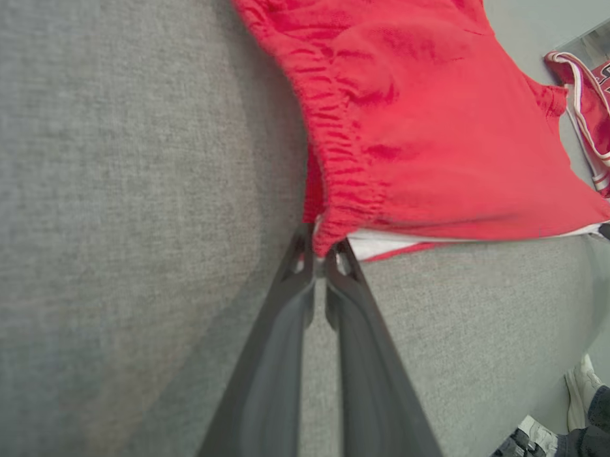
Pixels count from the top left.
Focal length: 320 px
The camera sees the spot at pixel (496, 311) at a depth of 17.8 cm.
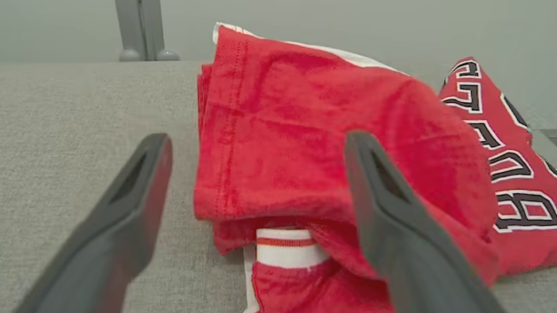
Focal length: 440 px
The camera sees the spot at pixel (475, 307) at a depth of 6.9 cm.
